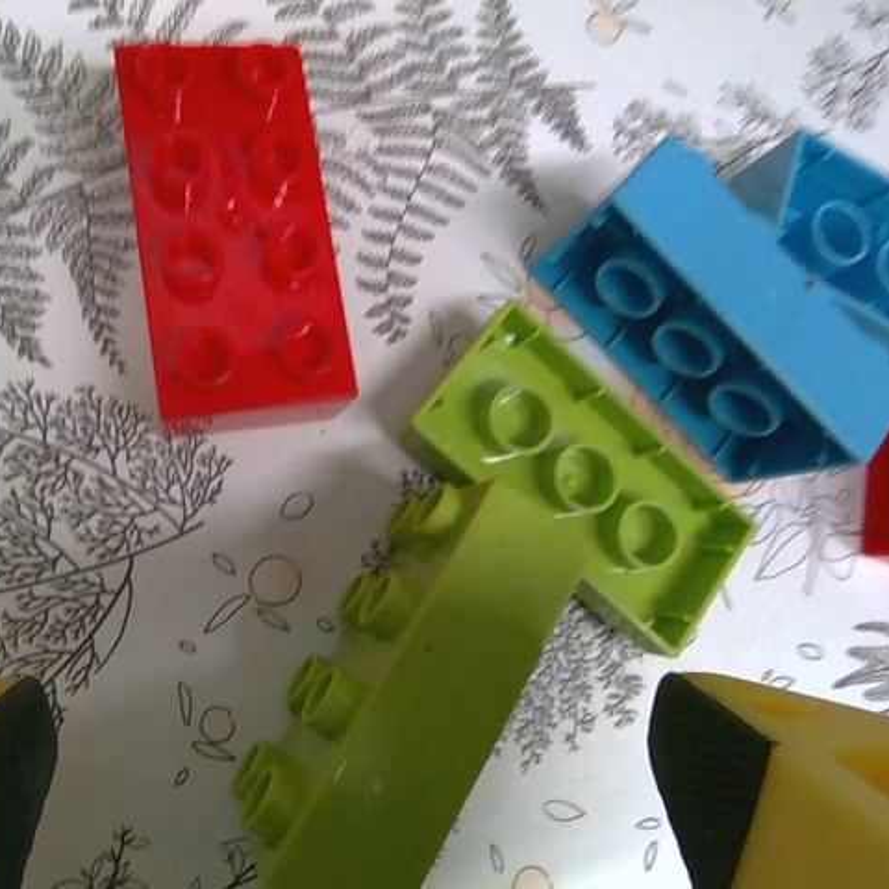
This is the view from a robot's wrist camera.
Question: To end up at the lime green brick at (354, 804), should the blue brick at (678, 278) be nudged left or right?
Answer: left

Question: Compared to the blue brick at (678, 278), does the red lego at (247, 323) lie to the left or the right in this wrist-camera image?
Answer: left

Question: if the fingers only open to 2 inches, is the red lego at (247, 323) narrow enough for them?
Answer: Yes.

Question: In this photo, which way must the lime green brick at (354, 804) travel vertically to reach the red lego at (247, 323): up or down?
Answer: up

Question: Image-space vertical direction needed to move the blue brick at (678, 278) onto the lime green brick at (354, 804): up or down?
Answer: down

